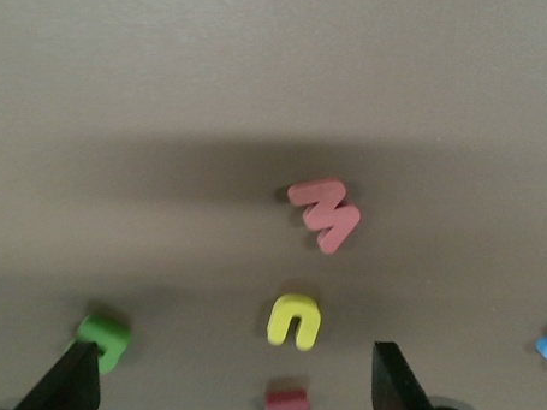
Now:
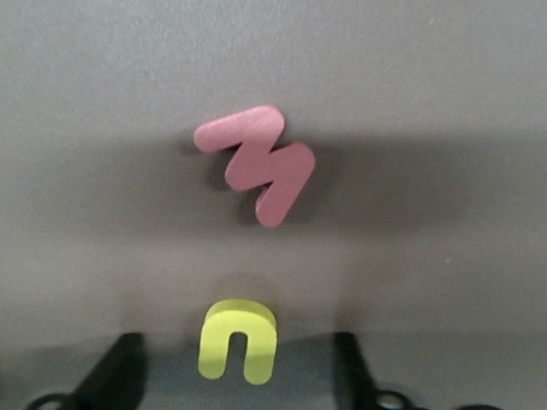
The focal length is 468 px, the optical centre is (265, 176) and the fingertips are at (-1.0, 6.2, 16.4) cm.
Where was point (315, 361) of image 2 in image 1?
[341, 336]
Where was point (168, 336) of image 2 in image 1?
[248, 314]
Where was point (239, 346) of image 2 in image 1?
[294, 324]
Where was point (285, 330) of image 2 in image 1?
[326, 314]
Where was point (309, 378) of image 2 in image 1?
[336, 346]
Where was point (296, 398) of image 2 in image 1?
[324, 358]
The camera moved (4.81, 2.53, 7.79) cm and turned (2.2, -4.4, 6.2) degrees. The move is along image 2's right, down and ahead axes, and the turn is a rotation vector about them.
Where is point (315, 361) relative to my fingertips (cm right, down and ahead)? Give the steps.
In image 1: (341, 336)
Lens distortion: small
Corrected for the turn = (341, 336) rotated by (-2.2, 4.4, -6.2) degrees = (398, 348)
Disparity in x = 398 - 315 = 83 px
Pixels from centre = 398 - 265 = 133 px
Depth = (focal length · move right - pixels from centre · move ahead) / disparity = (468 · 4.81 - 133 · 7.79) / 83 = (2251.08 - 1036.07) / 83 = 1215.01 / 83 = 14.6 cm
Right of the camera = (x - centre x) · depth / focal length = (315 - 265) · 14.6 / 468 = 1.6 cm
Down from the camera = (y - centre y) · depth / focal length = (361 - 176) · 14.6 / 468 = 5.8 cm
From the fingertips = (right, down, depth) - fingertips = (1.6, 5.8, 14.6) - (-1.0, 6.2, 16.4) = (2.6, -0.4, -1.8) cm
Would closing now pinch that exact spot? maybe
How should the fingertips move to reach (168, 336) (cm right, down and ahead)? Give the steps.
In image 1: (248, 314)
Lens distortion: small
Corrected for the turn = (248, 314) rotated by (-2.2, 4.4, -6.2) degrees = (300, 333)
Disparity in x = 300 - 168 = 132 px
Pixels from centre = 300 - 265 = 35 px
Depth = (focal length · move right - pixels from centre · move ahead) / disparity = (468 · 4.81 - 35 · 7.79) / 132 = (2251.08 - 272.65) / 132 = 1978.43 / 132 = 15.0 cm
Right of the camera = (x - centre x) · depth / focal length = (168 - 265) · 15.0 / 468 = -3.1 cm
Down from the camera = (y - centre y) · depth / focal length = (336 - 176) · 15.0 / 468 = 5.1 cm
From the fingertips = (right, down, depth) - fingertips = (-3.1, 5.1, 15.0) - (-1.0, 6.2, 16.4) = (-2.1, -1.1, -1.4) cm
Would closing now pinch that exact spot? maybe
